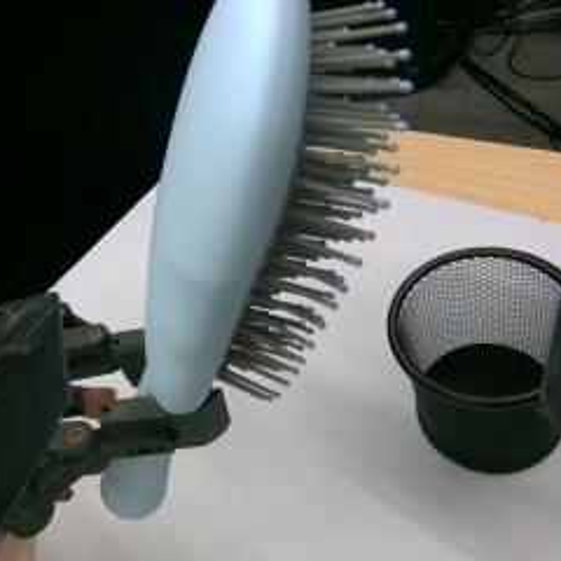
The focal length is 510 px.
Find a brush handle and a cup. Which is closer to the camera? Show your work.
Brush handle: at (232, 146), depth ≈ 10.3 cm
Cup: at (475, 307), depth ≈ 29.0 cm
Compare the depths: 10.3 < 29.0
Answer: brush handle
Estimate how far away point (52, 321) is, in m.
0.081
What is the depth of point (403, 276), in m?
0.394
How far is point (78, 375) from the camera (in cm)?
19.6
